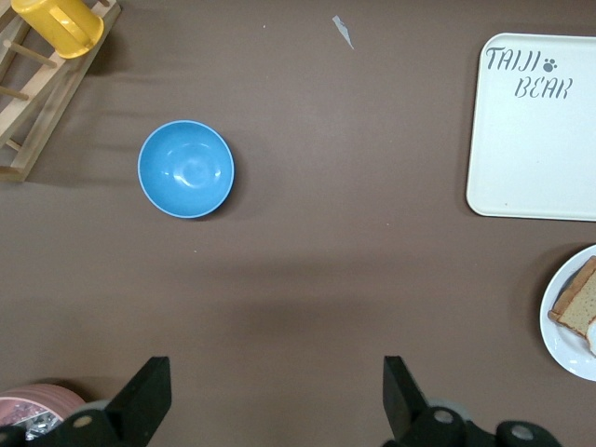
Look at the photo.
- Determine the distance from pixel [464, 254] to pixel [302, 148]. Answer in centimetres.
= 29.8
- Determine the distance from pixel [171, 233] to pixel [359, 405]. Answer in centimetres.
= 40.7
- Determine the distance from pixel [342, 135] to pixel [563, 233]. Answer in centimetres.
= 37.5
- please estimate depth for pixel [464, 254]
Answer in centimetres.
= 55.6
- how far away is pixel [563, 233] from the camera in this shot
Answer in centimetres.
= 55.2
